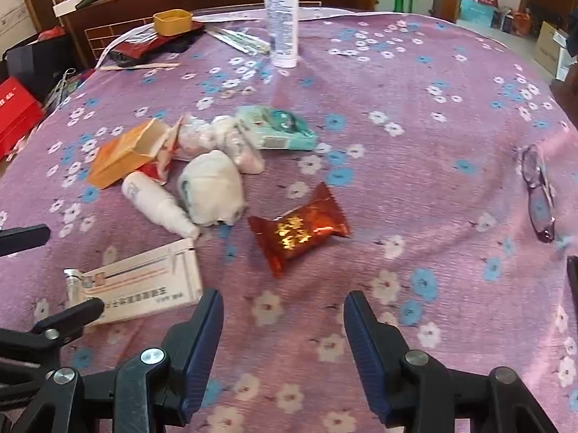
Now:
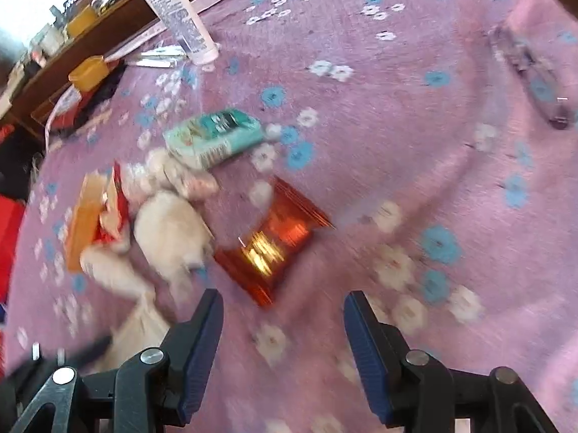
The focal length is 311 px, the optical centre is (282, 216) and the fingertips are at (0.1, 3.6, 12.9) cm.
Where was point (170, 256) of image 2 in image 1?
[211, 207]
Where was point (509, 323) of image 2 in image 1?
[458, 361]
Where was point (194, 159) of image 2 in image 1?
[259, 139]
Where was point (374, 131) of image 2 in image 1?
[404, 183]
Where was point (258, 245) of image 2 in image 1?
[292, 226]
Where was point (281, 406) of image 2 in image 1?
[257, 364]
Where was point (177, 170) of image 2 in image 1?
[238, 141]
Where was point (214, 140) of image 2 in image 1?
[278, 132]
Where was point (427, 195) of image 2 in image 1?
[427, 245]
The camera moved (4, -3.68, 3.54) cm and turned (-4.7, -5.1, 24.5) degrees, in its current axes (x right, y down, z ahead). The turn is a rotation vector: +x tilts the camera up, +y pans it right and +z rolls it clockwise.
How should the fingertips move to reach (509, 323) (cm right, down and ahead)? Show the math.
Same point in image 1: (458, 361)
Lens distortion: too large to triangulate
Depth ≈ 13.7 cm
Right of the camera ≈ 13.2 cm
Down from the camera ≈ 6.2 cm
From the fingertips = (right, down, depth) - fingertips = (13.2, 6.2, 13.7) - (0.1, 3.6, 12.9) = (13.1, 2.6, 0.8) cm
If I closed now, would that point be between the fingertips? no
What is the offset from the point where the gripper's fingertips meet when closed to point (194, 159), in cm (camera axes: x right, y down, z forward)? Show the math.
Same point in image 1: (259, 139)
Lens distortion: small
With the camera's turn undone = (259, 139) rotated by (4.7, 5.1, -24.5) degrees = (250, 124)
Shift in x = 250 - 194 = 56 px
Pixels from centre = 250 - 282 = -32 px
Depth = (focal length × move right - pixels from centre × move ahead) / shift = (311 × 4 - (-32) × 3.54) / 56 = (1244 - (-113.28)) / 56 = 1357.28 / 56 = 24.2 cm
Right of the camera ≈ -7.1 cm
Down from the camera ≈ -4.6 cm
From the fingertips = (right, down, depth) - fingertips = (-7.1, -4.6, 24.2) - (0.1, 3.6, 12.9) = (-7.2, -8.2, 11.3) cm
If I closed now, would that point be between the fingertips? no
